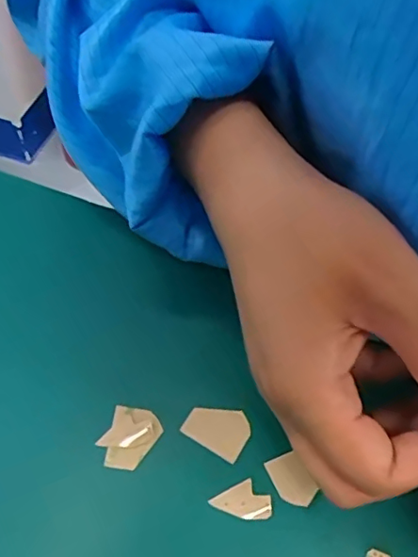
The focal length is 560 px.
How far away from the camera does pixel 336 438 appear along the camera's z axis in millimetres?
180

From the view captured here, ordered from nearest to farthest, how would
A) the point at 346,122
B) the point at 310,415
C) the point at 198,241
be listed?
the point at 310,415 < the point at 346,122 < the point at 198,241

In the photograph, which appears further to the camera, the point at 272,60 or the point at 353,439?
the point at 272,60

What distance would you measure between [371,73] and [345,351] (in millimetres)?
88

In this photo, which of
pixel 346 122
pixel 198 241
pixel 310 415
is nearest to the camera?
pixel 310 415

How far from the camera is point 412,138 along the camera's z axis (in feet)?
0.586

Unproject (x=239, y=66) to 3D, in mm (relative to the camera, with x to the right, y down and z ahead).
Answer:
(11, -77, 208)

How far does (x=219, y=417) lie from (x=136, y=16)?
0.621ft

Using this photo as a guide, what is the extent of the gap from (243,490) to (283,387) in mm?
90

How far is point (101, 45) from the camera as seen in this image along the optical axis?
249mm

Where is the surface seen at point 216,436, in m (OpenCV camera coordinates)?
(0.003, 0.075, 0.263)

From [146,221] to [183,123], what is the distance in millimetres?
46

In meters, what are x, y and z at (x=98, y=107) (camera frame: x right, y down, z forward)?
(-0.048, -0.074, 0.243)

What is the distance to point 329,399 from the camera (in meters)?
0.180

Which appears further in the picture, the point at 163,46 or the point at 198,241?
the point at 198,241

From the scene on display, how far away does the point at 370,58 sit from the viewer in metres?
0.177

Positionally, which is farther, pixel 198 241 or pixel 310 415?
pixel 198 241

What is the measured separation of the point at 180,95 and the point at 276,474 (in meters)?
0.170

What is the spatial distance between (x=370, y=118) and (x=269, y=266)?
5.9 centimetres

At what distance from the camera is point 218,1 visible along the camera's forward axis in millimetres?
223

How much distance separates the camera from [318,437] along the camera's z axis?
0.594 ft

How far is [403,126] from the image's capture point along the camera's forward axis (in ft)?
0.588

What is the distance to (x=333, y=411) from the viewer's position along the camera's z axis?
7.09 inches
